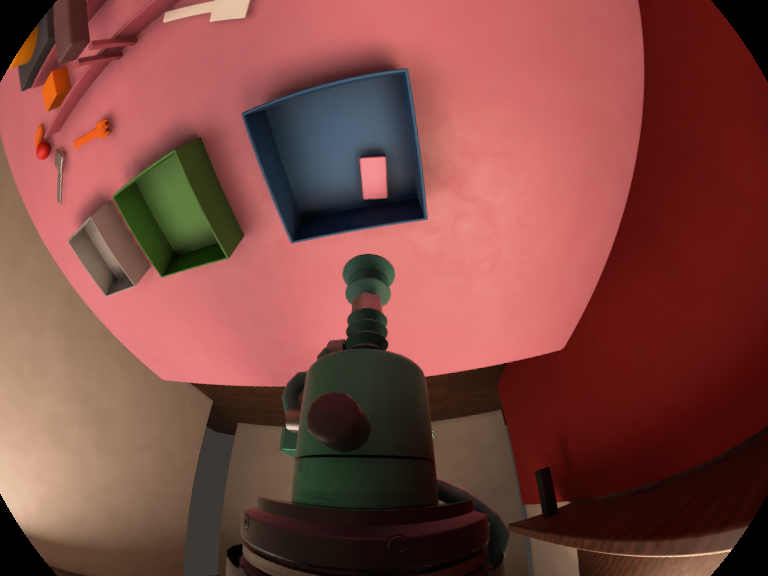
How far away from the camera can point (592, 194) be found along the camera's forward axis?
0.257 metres

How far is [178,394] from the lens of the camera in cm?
218.8

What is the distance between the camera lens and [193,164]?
198 mm

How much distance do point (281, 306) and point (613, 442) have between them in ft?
4.121

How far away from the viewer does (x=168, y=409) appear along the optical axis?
197.3 centimetres

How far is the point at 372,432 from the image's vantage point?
2.11 inches

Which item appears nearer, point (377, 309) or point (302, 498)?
point (302, 498)

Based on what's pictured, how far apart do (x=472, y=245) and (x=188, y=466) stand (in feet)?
11.711

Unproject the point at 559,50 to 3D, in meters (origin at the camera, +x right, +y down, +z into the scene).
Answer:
(0.179, -0.243, 0.144)

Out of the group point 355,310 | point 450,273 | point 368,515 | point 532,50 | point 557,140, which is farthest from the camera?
point 450,273

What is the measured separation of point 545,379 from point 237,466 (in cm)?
400.8

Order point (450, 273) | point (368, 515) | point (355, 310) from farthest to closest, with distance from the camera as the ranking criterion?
point (450, 273) > point (355, 310) > point (368, 515)

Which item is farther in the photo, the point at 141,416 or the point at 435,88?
the point at 141,416

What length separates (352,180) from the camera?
0.839ft

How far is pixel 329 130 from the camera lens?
21.8cm

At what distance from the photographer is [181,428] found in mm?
2064

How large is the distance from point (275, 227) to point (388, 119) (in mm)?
179

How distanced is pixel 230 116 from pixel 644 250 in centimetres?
101.7

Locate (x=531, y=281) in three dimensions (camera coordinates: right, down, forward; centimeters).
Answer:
(22.8, -1.0, 36.2)

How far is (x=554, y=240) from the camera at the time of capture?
0.310 meters

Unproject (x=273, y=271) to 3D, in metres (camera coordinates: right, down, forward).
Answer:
(-0.152, -0.023, 0.339)

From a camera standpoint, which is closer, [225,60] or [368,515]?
[368,515]

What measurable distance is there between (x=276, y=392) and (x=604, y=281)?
275.9 centimetres
